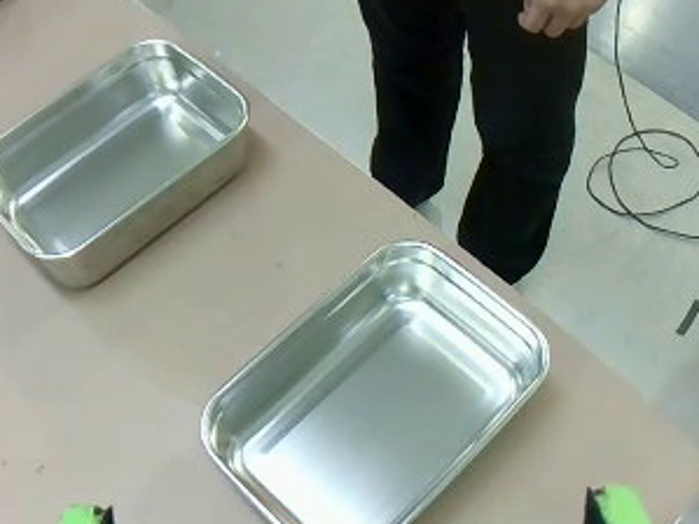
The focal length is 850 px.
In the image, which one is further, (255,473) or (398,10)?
(398,10)

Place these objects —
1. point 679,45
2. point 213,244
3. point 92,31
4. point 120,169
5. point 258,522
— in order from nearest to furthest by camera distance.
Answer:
point 258,522, point 213,244, point 120,169, point 92,31, point 679,45

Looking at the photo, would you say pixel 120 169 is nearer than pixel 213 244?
No

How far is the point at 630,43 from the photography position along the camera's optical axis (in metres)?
1.937

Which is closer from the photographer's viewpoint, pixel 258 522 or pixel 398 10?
pixel 258 522

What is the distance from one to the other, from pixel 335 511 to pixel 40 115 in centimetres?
34.8

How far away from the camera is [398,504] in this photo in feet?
1.587

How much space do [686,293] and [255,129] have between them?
1.201 meters

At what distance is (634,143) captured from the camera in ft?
5.776

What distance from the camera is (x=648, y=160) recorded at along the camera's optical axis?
173.6 cm

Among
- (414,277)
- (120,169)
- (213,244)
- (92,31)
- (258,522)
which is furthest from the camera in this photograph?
(92,31)

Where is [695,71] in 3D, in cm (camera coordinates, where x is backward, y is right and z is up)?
(-189.0, 83.9, 46.2)

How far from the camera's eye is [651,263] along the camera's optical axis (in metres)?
1.606

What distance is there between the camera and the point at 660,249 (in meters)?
1.622

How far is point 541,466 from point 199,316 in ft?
0.785

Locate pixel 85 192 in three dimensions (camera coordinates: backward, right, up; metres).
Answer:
(-0.605, -0.196, 0.052)

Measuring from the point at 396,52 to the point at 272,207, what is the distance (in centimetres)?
71.8

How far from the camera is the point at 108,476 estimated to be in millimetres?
491

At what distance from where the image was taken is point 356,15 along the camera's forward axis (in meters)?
1.996

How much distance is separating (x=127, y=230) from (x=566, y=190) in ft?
4.291

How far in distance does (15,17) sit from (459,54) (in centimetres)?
73.8

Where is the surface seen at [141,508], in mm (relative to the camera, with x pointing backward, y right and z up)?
(-479, -124, -148)

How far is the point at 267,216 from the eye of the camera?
591mm
